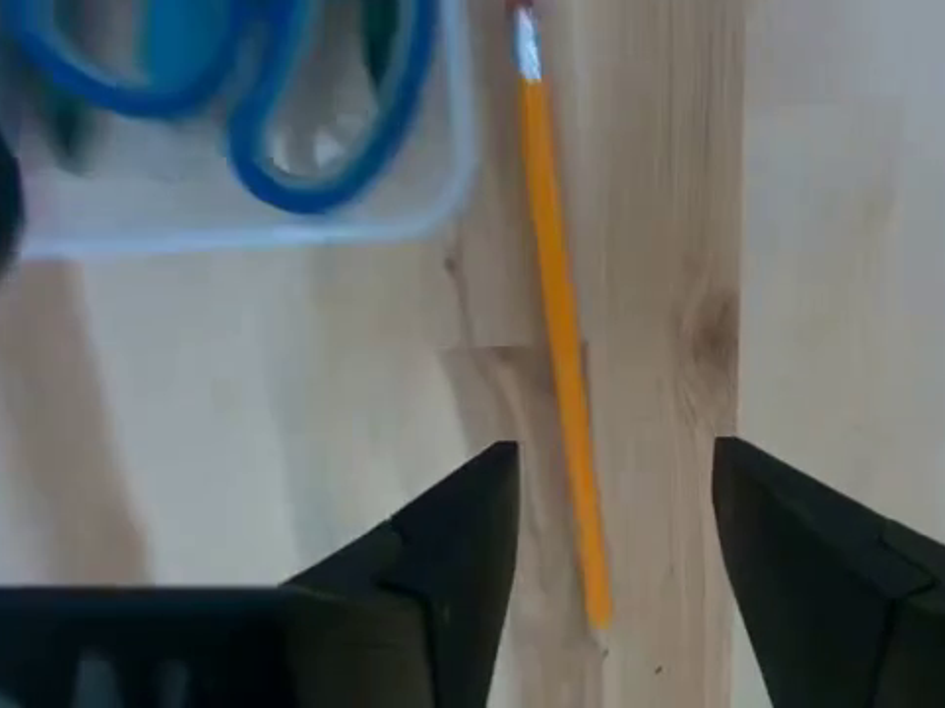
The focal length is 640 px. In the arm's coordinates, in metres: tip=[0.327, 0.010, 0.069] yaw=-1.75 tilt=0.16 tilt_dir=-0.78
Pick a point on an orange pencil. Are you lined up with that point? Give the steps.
Orange pencil: at (562, 325)
Spot straight below the gripper: (575, 371)
Offset right in the picture ~ -0.003 m
Offset up in the picture ~ 0.014 m
Picture right, in the arm's axes = (cos(yaw), sin(yaw)) = (cos(-1.75), sin(-1.75)) = (-0.178, -0.984)
Picture up, in the arm's axes = (-sin(yaw), cos(yaw)) = (0.984, -0.178)
Move = offset right * picture right + offset up * picture up = -0.003 * (-0.178, -0.984) + 0.014 * (0.984, -0.178) = (0.014, 0.000) m
Goal = tip + move = (0.327, 0.010) + (0.014, 0.000) = (0.341, 0.010) m
Distance to move = sqrt(0.014**2 + 0.000**2) = 0.014 m
Lined up (within 0.02 m)? 0.014 < 0.02, so yes
